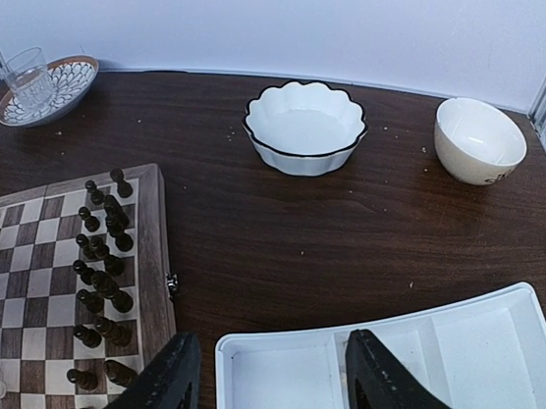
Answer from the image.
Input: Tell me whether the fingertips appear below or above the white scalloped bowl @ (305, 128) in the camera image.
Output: Below
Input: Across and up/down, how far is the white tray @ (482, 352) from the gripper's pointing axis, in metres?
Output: Right 0.184 m and down 0.144 m
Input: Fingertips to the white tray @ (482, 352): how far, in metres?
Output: 0.246 m
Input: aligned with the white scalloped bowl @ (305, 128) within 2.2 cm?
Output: No
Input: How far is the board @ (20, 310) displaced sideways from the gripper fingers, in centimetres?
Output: Left 23.3 cm
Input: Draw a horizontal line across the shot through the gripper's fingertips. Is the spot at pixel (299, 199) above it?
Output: Yes
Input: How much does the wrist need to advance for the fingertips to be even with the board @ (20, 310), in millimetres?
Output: 97 mm
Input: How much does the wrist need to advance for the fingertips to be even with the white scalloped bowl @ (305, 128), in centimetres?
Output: 33.3 cm
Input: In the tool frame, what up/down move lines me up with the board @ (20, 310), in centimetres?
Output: Down 12.5 cm
